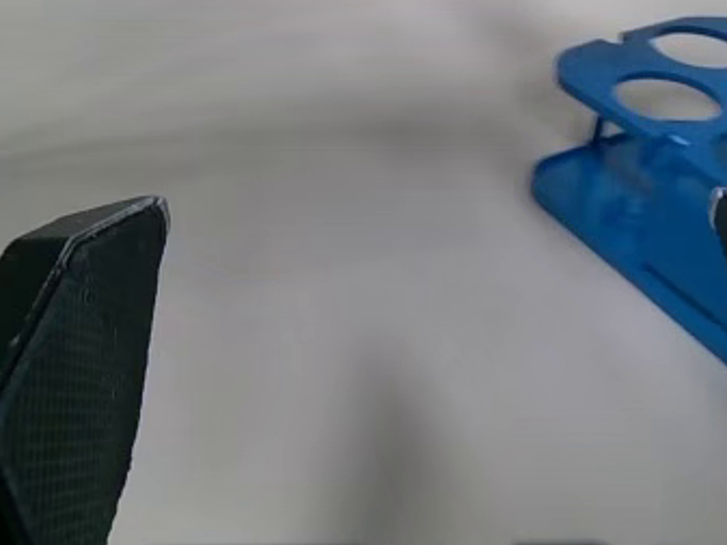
Prompt: What's the z-distance of the spot at (104, 421) from the camera? Answer in a sentence.
Response: It's roughly 8.2cm from the lens.

Prompt: Give me the depth of the spot at (436, 309). Answer in a sentence.
Response: It's about 21.6cm away.

Prompt: I'm trying to figure out if the spot at (113, 278) or the spot at (715, 91) is closer to the camera. Which? Answer in a sentence.
Response: The spot at (113, 278) is in front.

Prompt: How far does the spot at (656, 199) lie from the point of view of this shot? Tell me briefly.
Response: 22.5cm.

Prompt: In this picture, how far from the camera is the spot at (691, 121)? Tell me briefly.
Response: Maybe 21.8cm.

Prompt: how far between the spot at (691, 121) and the spot at (113, 278)
Tell me briefly.
Response: Close to 17.6cm.

